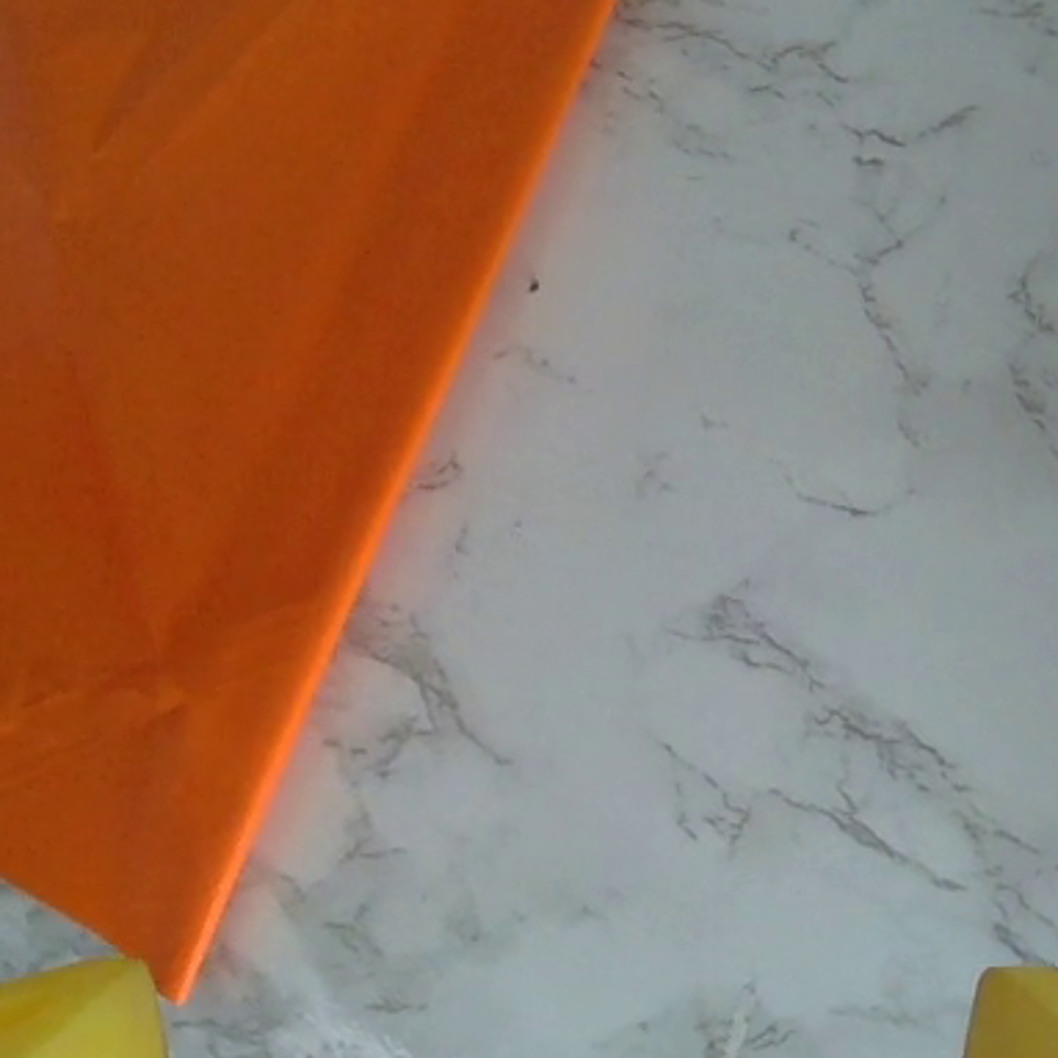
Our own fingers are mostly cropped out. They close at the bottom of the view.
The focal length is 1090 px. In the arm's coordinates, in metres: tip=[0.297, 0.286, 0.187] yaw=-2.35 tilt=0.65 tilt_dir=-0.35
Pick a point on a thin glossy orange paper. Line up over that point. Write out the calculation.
Thin glossy orange paper: at (64, 382)
Where the gripper would land: (786, 859)
Gap right in the picture ~ -0.208 m
Gap up in the picture ~ 0.136 m
Picture right, in the arm's axes = (cos(yaw), sin(yaw)) = (cos(-2.35), sin(-2.35)) = (-0.703, -0.711)
Picture up, in the arm's axes = (-sin(yaw), cos(yaw)) = (0.711, -0.703)
Move = gap right * picture right + gap up * picture up = -0.208 * (-0.703, -0.711) + 0.136 * (0.711, -0.703) = (0.243, 0.052) m
Goal = tip + move = (0.297, 0.286) + (0.243, 0.052) = (0.540, 0.338) m
Distance to move = sqrt(0.243**2 + 0.052**2) = 0.249 m
Lined up before moving (within 0.02 m)? 0.249 >= 0.02, so no
